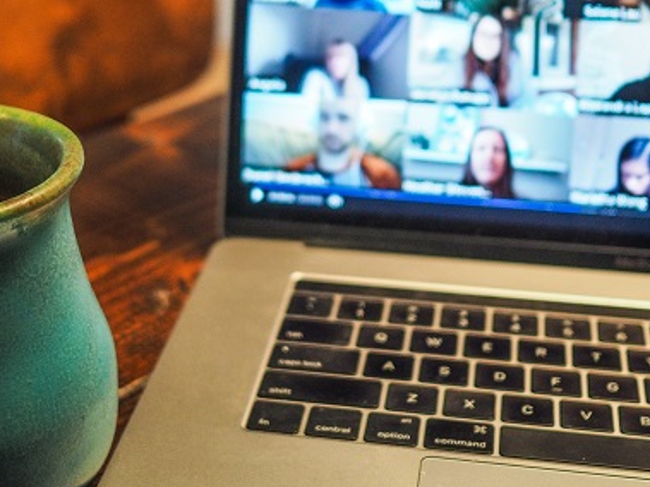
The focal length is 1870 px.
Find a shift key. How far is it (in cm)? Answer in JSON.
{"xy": [321, 390], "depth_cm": 59.4}
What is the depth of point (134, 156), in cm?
82.7
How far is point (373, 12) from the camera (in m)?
0.677
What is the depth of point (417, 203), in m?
0.679
